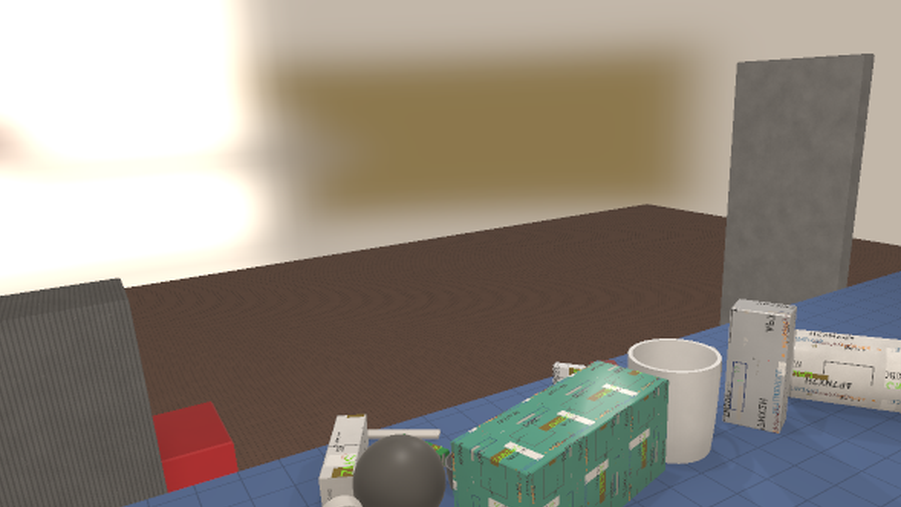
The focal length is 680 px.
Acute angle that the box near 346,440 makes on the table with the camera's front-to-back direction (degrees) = 1
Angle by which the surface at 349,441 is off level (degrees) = 0
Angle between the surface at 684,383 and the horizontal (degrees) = 89
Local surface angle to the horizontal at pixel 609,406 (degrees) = 1
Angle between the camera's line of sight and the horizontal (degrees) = 13
